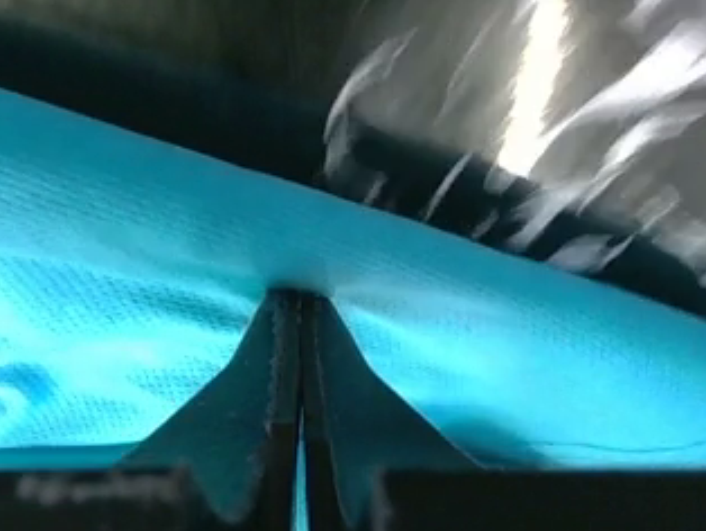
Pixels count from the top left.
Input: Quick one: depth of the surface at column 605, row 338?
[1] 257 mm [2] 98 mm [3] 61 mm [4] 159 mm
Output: [4] 159 mm
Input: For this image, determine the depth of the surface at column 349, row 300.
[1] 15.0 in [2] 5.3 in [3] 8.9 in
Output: [2] 5.3 in
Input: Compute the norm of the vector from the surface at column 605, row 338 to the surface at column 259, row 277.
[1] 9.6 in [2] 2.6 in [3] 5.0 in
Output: [2] 2.6 in
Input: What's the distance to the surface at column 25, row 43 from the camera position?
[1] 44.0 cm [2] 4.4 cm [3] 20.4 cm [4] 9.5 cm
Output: [4] 9.5 cm
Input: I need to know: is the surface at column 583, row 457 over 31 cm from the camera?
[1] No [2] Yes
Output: [1] No
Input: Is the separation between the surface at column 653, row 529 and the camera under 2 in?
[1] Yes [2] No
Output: [1] Yes
